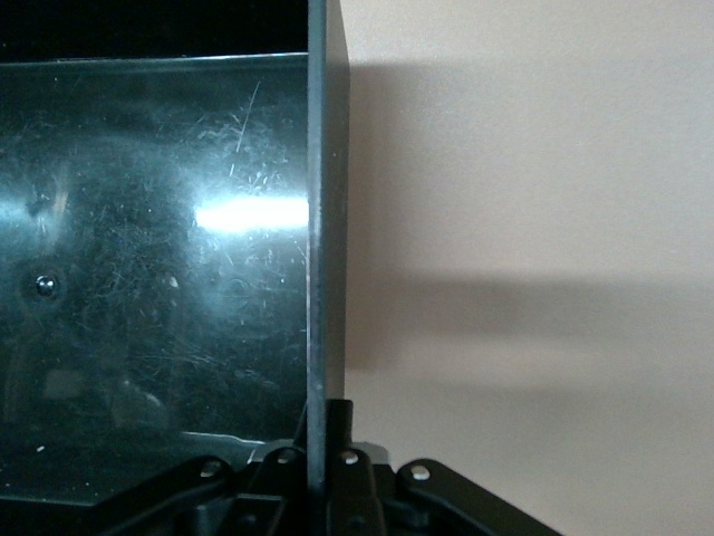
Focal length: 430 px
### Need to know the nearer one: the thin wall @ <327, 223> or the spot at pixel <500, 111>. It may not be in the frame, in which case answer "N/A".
Checking the thin wall @ <327, 223> against the spot at pixel <500, 111>, the one with less depth is the thin wall @ <327, 223>.

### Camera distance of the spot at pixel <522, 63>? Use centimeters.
Relative to the camera, the spot at pixel <522, 63> sits at a depth of 21.6 cm.

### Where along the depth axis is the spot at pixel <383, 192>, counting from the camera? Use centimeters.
The depth of the spot at pixel <383, 192> is 23.3 cm.

